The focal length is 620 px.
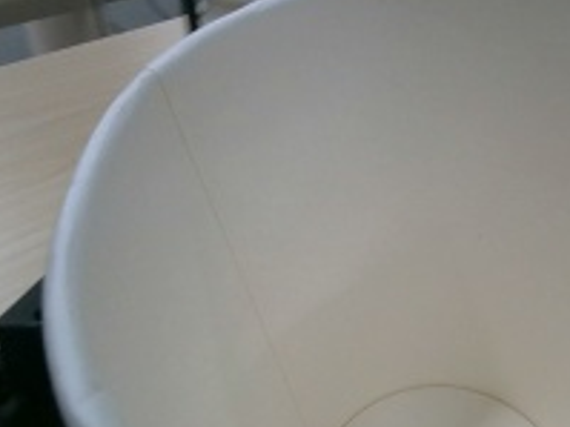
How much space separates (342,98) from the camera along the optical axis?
104mm

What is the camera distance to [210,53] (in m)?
0.090

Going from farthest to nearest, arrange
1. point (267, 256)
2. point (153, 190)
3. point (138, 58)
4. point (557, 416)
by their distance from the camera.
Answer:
point (138, 58), point (557, 416), point (267, 256), point (153, 190)

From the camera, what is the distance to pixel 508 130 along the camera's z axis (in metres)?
0.105

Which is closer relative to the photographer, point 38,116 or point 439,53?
point 439,53

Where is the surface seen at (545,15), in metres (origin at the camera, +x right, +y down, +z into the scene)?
(0.040, -0.030, 0.089)

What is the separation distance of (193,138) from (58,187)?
0.278 meters

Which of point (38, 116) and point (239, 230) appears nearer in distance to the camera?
point (239, 230)

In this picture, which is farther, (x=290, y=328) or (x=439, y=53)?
(x=290, y=328)

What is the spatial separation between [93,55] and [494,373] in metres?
0.442

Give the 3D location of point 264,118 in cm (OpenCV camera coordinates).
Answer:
(-0.3, -1.5, 9.9)

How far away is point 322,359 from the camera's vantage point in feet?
0.447

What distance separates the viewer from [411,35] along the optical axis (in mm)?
99

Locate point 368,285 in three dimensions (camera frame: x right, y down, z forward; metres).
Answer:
(0.018, 0.015, 0.133)

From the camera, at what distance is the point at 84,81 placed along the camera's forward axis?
0.465 metres

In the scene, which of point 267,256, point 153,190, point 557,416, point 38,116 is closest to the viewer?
point 153,190

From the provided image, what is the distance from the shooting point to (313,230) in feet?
0.383

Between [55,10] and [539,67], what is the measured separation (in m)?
1.773

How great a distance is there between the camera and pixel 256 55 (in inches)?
3.71

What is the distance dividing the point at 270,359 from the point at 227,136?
0.045m

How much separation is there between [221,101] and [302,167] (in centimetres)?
2.0

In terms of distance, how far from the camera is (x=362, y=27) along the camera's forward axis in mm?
98

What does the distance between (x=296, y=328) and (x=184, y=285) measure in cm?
3.8
